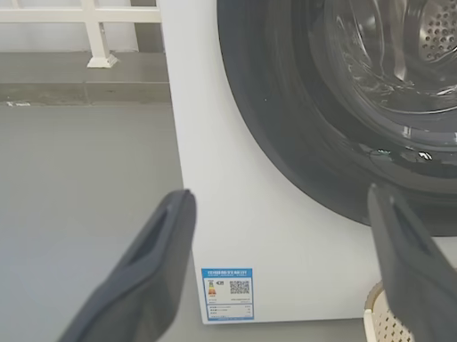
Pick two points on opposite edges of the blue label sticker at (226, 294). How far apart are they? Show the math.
Actual size ~ 6.2 cm
Endpoints: (204, 295), (253, 293)
Size in the image = sqrt((253 - 204)**2 + (295 - 293)**2) = 49 px
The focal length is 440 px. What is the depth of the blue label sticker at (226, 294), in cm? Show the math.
Distance from the camera = focal length * actual size / size in the image = 440 * 6.2 / 49 = 55.7 cm
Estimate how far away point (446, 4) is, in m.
0.44
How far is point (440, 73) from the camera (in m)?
0.48
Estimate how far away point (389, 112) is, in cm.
47.3
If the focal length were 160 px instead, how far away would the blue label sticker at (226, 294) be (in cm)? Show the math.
Distance from the camera = focal length * actual size / size in the image = 160 * 6.2 / 49 = 20.2 cm
